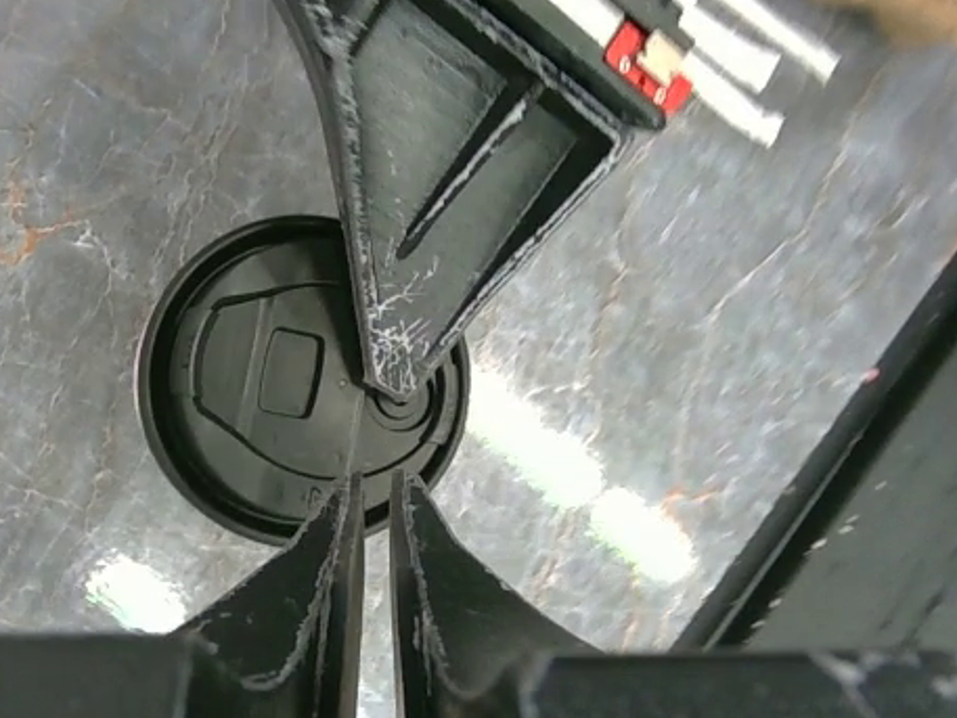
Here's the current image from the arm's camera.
Operator: Before grasping the black lid, should you move the gripper right?
Robot: Nope
Operator: how far in front of the tool tip is the black lid, along the approach
Robot: 1.9 in
